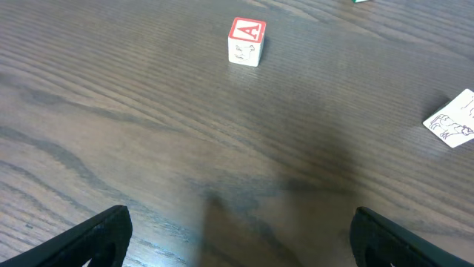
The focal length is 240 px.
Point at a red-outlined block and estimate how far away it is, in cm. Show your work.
Location: (247, 30)
Endpoints: (231, 27), (263, 32)
Span in the image = √((263 − 231)² + (32 − 27)²) = 32 px
Physical span ≈ 3.0 cm
Depth = focal length × physical span ÷ span in the image = 240 × 3.0 ÷ 32 = 22.5 cm
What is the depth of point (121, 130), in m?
0.205
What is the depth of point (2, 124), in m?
0.206
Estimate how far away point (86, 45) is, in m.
0.249
